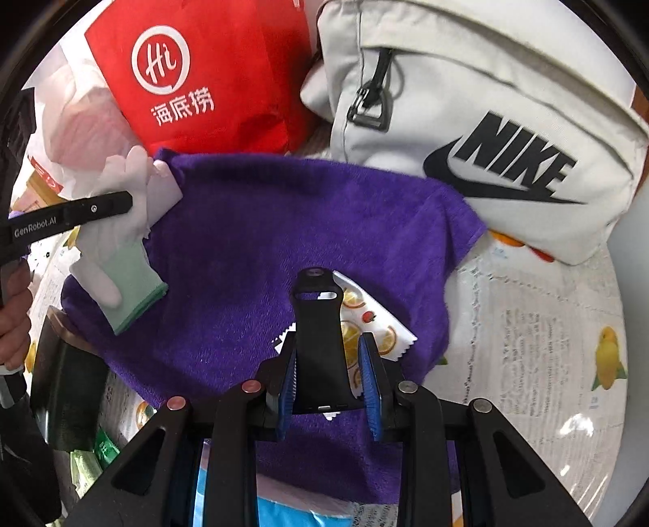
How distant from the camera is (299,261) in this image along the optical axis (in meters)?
0.178

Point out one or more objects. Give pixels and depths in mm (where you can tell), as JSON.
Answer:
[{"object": "tablecloth", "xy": [548, 345]}, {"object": "black watch strap", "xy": [321, 345], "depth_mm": 108}, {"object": "fruit-print sachet", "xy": [373, 324], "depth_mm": 132}, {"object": "grey Nike backpack", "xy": [487, 122], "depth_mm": 112}]

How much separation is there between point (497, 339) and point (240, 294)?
186mm

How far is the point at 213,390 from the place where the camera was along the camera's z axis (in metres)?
0.139

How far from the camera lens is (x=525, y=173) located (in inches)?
4.78

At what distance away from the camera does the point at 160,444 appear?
47 millimetres

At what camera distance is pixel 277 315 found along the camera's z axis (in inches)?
6.34

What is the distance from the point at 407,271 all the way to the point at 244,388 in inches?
4.57

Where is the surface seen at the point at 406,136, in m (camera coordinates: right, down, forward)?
(0.052, -0.095, 0.146)

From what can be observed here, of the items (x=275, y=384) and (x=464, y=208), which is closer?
(x=275, y=384)

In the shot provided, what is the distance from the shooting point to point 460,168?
142 mm

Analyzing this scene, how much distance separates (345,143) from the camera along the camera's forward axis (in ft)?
0.583

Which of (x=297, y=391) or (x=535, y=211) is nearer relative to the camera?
(x=297, y=391)

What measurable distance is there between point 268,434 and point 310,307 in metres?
0.067

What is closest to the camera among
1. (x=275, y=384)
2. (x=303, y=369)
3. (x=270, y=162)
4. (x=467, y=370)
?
(x=275, y=384)

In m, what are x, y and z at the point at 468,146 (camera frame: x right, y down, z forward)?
(0.090, -0.084, 0.128)

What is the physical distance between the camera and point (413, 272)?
5.75 inches

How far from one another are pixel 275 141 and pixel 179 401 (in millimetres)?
236
